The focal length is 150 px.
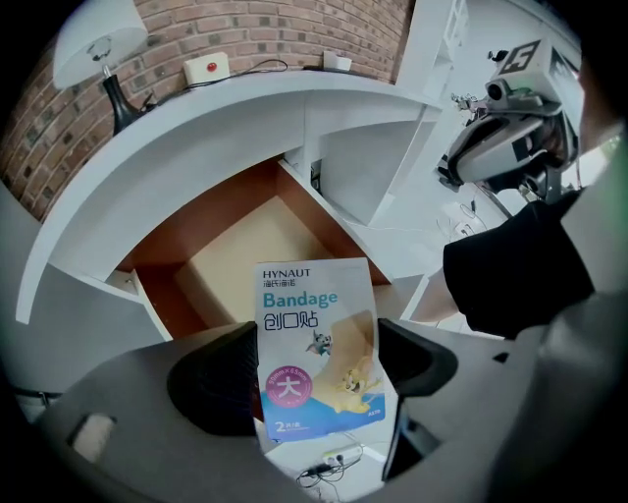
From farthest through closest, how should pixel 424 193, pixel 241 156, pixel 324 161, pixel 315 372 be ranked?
pixel 424 193 > pixel 324 161 > pixel 241 156 > pixel 315 372

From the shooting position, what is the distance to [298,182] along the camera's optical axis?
223 mm

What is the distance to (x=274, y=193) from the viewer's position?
0.987ft

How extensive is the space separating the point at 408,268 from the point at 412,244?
0.195m

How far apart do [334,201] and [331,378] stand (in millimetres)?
1028

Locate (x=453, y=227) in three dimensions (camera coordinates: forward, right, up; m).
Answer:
(1.075, 1.274, 0.202)

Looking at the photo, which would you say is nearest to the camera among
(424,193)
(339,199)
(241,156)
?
(241,156)

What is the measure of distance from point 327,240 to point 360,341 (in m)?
0.207

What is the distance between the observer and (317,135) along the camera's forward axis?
18.5cm

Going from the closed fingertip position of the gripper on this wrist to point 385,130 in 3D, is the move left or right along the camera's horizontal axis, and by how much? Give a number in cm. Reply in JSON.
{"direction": "right", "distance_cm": 27.0}

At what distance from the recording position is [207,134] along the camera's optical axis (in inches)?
3.49

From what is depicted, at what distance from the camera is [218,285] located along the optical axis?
0.238 meters

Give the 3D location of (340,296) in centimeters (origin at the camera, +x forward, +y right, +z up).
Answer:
(10.5, 1.7, -3.5)

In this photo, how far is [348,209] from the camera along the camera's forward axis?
964mm

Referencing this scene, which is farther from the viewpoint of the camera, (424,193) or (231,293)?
(424,193)

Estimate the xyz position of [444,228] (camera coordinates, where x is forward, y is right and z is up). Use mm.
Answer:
(1051, 1112, 181)

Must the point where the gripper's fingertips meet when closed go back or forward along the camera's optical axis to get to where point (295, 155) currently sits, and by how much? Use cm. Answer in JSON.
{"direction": "forward", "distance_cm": 9.3}

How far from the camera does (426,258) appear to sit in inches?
35.98

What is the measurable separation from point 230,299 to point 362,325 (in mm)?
237

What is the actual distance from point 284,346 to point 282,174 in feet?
0.824

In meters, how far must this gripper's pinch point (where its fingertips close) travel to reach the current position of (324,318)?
0.012

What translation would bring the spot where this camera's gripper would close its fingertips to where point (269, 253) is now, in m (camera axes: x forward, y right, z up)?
(0.172, -0.100, 0.044)

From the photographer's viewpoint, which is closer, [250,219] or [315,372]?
[315,372]

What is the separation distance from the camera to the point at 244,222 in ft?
0.929

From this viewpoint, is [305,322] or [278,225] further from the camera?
[278,225]

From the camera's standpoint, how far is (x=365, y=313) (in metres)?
0.103

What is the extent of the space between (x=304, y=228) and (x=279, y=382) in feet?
0.888
